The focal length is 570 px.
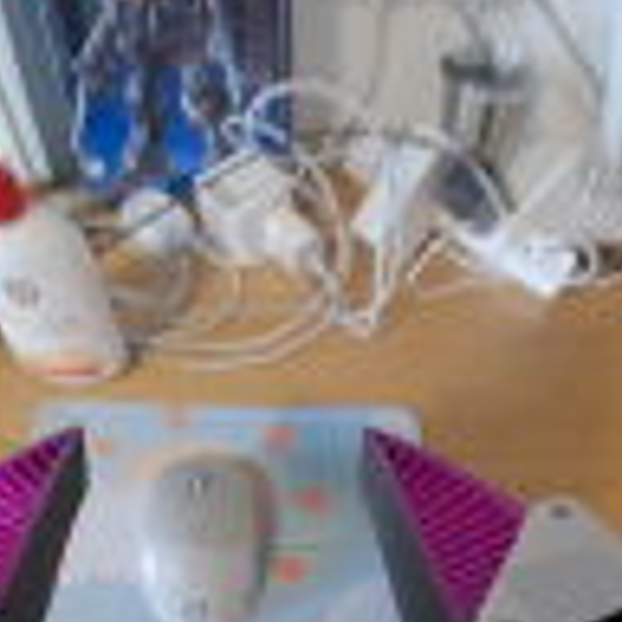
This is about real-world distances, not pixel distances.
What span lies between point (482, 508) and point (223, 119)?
1.255 feet

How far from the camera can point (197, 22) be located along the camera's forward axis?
362mm

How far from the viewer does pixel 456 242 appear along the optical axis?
1.535 ft

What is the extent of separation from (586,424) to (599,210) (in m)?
0.211

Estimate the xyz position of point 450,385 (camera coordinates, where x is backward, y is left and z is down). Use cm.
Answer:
(-39.2, -9.9, 5.4)

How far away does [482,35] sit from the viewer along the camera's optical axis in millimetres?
440

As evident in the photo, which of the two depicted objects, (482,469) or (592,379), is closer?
(482,469)

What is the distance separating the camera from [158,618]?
11.19 inches

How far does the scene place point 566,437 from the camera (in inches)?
14.28

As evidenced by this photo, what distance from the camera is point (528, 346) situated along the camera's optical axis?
16.21 inches

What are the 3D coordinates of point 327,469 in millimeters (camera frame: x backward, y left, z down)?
(-350, -13, 101)

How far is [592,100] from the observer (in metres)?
0.501

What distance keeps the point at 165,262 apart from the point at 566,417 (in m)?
0.337

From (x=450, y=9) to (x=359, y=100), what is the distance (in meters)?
0.122

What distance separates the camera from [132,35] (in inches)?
14.37

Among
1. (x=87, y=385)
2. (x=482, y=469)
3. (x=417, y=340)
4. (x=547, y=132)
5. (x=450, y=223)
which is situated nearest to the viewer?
(x=482, y=469)

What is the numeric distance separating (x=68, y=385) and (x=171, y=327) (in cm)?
8.9

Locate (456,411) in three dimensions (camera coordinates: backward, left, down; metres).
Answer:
(-0.378, -0.101, 0.071)

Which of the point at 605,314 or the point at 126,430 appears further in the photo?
the point at 605,314

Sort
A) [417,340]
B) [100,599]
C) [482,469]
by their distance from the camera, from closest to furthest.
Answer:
[100,599], [482,469], [417,340]

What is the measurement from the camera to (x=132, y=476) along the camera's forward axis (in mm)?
341

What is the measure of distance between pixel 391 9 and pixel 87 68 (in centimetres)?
25.9

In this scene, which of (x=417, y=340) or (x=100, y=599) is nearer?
(x=100, y=599)
